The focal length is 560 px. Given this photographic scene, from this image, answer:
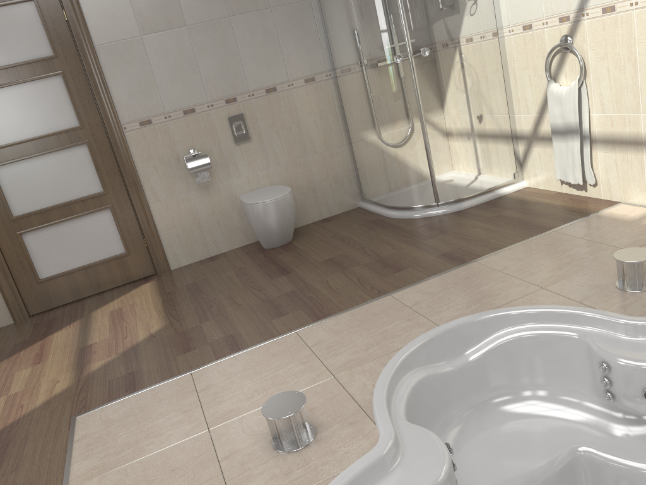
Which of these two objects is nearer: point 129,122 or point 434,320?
point 434,320

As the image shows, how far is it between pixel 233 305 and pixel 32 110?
187cm

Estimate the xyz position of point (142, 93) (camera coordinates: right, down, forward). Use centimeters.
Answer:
(-120, -100, 374)

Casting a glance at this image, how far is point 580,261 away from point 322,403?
4.64 ft

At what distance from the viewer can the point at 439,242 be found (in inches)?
128

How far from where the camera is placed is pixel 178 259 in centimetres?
405

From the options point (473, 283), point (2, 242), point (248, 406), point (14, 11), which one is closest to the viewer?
point (248, 406)

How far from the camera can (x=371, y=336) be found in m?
2.38

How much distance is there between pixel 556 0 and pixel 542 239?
1.36m

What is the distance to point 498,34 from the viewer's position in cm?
359

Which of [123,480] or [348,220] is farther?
[348,220]

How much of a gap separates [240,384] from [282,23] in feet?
8.94

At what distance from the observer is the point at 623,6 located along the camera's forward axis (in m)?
2.76

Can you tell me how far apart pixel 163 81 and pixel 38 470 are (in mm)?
2586

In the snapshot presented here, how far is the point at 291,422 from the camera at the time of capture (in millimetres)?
1766

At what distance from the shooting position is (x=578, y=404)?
2185 millimetres

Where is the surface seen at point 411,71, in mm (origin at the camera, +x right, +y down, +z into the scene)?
(557, -1072, 3513)

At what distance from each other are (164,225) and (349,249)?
137 cm

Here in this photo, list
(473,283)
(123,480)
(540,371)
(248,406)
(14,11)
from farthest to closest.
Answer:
(14,11) → (473,283) → (540,371) → (248,406) → (123,480)

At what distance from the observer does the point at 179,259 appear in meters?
4.05

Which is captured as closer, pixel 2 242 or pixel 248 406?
pixel 248 406

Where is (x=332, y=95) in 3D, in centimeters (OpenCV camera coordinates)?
(7, -110, 420)

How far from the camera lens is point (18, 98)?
3524 mm
